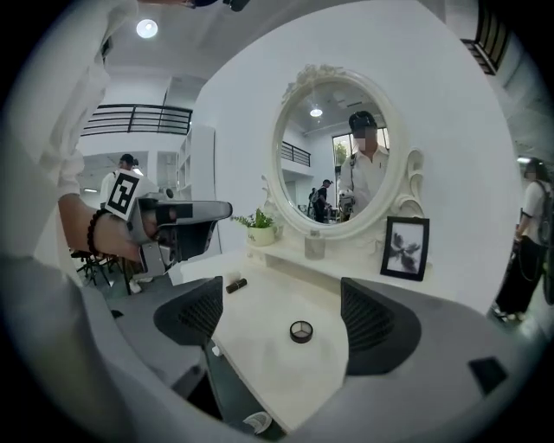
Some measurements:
Camera-to-compact at (301, 331) range? A rough figure will do. Answer: I'd say 225 millimeters.
I need the actual distance from the compact at (301, 331) to pixel (279, 336), not the on-screen one. A rough figure will do. Answer: Somewhere around 52 millimeters.
How much distance separates the camera from pixel (212, 330)? A rough figure will do. Answer: 63 millimeters, roughly.
Estimate depth: pixel (175, 135). A rough figure will do. Answer: 2412 millimeters from the camera.
If I'm looking through this camera, how far away is pixel (319, 124)? A rough figure will do. Answer: Roughly 439 millimeters.
How far from pixel (319, 124) is pixel (212, 330)? A rough figure will do. Answer: Best guess: 615 millimeters.
i need the depth for pixel (396, 197)
A rough figure will do. Answer: Somewhere near 278 millimeters.
